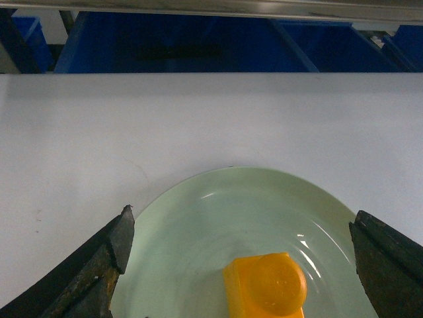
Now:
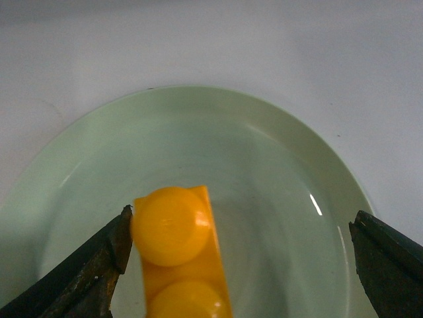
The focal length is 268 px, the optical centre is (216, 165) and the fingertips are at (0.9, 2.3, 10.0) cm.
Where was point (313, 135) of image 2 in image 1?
[347, 210]
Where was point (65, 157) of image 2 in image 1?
[154, 217]
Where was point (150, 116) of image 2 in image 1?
[223, 189]
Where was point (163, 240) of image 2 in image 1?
[279, 295]
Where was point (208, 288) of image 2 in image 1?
out of view
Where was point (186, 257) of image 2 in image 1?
[292, 309]
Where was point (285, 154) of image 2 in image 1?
[328, 227]
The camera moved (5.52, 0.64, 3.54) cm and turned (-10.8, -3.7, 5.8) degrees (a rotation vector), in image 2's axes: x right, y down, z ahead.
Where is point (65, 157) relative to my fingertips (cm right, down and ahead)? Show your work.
In image 1: (154, 217)
Lens distortion: small
Without the rotation = (154, 217) rotated by (10.8, 3.7, -5.8) degrees = (176, 171)
Shift in x = 176 - 65 = 111 px
Pixels from centre = 176 - 216 = -40 px
Depth = (focal length · move right - pixels from centre · move ahead) / shift = (268 · 5.52 - (-40) · 3.54) / 111 = (1479.36 - (-141.6)) / 111 = 1620.96 / 111 = 14.6 cm
Right of the camera = (x - centre x) · depth / focal length = (65 - 216) · 14.6 / 268 = -8.2 cm
Down from the camera = (y - centre y) · depth / focal length = (157 - 165) · 14.6 / 268 = -0.4 cm
From the fingertips = (right, down, depth) - fingertips = (-8.2, -0.4, 14.6) - (0.9, 2.3, 10.0) = (-9.1, -2.7, 4.6) cm
Would the fingertips close on that exact spot? no
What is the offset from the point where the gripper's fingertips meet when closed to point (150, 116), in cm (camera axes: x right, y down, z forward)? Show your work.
In image 1: (223, 189)
Lens distortion: small
Without the rotation = (223, 189) rotated by (10.8, 3.7, -5.8) degrees = (240, 137)
Shift in x = 240 - 150 = 90 px
Pixels from centre = 240 - 216 = 24 px
Depth = (focal length · move right - pixels from centre · move ahead) / shift = (268 · 5.52 - 24 · 3.54) / 90 = (1479.36 - 84.96) / 90 = 1394.4 / 90 = 15.5 cm
Right of the camera = (x - centre x) · depth / focal length = (150 - 216) · 15.5 / 268 = -3.8 cm
Down from the camera = (y - centre y) · depth / focal length = (116 - 165) · 15.5 / 268 = -2.8 cm
From the fingertips = (right, down, depth) - fingertips = (-3.8, -2.8, 15.5) - (0.9, 2.3, 10.0) = (-4.7, -5.1, 5.5) cm
Would the fingertips close on that exact spot? no
